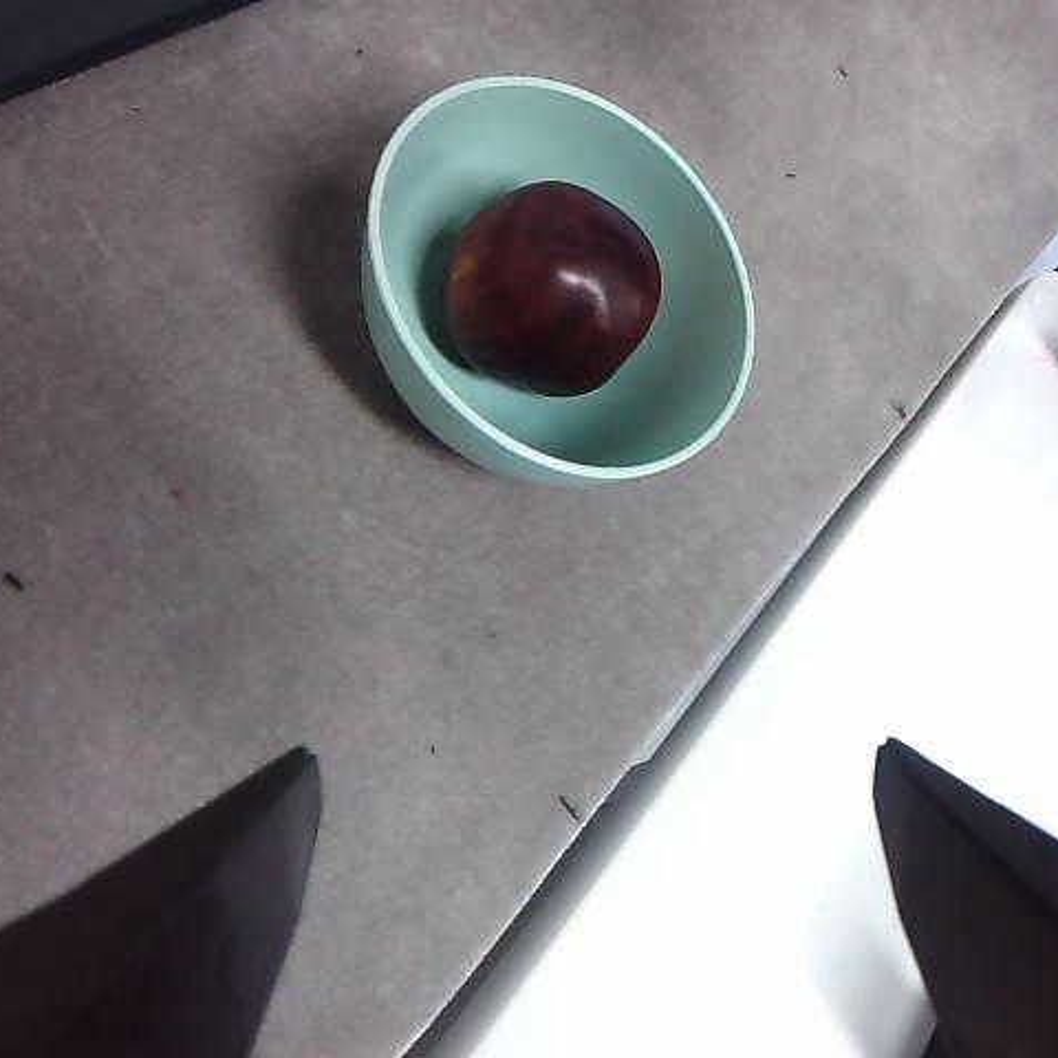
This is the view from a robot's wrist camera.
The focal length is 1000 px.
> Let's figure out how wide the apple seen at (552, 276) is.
61 millimeters.
